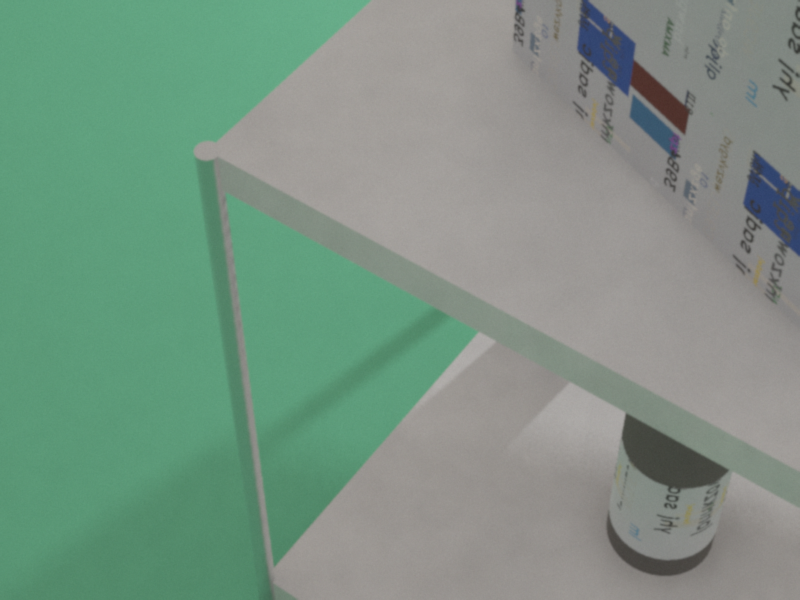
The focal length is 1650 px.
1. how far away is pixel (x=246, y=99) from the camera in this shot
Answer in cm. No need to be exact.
99 centimeters
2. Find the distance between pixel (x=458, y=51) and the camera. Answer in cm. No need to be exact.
58 centimeters
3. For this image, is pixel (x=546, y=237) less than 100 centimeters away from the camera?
yep
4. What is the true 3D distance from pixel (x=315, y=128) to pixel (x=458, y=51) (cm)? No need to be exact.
6 centimeters
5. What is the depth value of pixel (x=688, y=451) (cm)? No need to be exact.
69 centimeters
